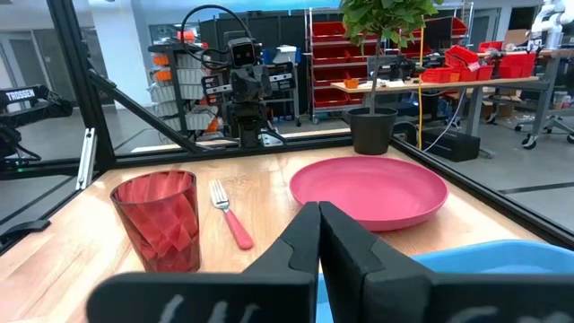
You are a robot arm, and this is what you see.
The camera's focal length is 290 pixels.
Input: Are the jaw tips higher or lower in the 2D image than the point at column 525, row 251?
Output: higher
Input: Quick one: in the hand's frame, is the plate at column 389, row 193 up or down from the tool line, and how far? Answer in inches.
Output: 6.5 in down
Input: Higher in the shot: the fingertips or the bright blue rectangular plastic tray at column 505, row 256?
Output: the fingertips
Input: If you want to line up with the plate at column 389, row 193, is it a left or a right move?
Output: right
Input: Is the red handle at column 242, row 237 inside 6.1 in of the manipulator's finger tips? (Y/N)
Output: N
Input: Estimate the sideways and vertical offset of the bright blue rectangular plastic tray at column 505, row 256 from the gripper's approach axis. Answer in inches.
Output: 9.0 in right / 6.0 in down
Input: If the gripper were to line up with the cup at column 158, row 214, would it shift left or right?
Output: left
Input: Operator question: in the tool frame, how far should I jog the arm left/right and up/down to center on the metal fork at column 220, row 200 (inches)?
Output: 5.2 in left / 7.3 in down
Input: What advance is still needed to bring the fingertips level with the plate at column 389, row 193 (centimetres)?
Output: 34.8 cm
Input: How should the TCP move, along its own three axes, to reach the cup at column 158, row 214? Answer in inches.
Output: 5.5 in left / 3.6 in down / 6.0 in forward
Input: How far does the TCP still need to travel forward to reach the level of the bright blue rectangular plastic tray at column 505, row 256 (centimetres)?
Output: 16.6 cm
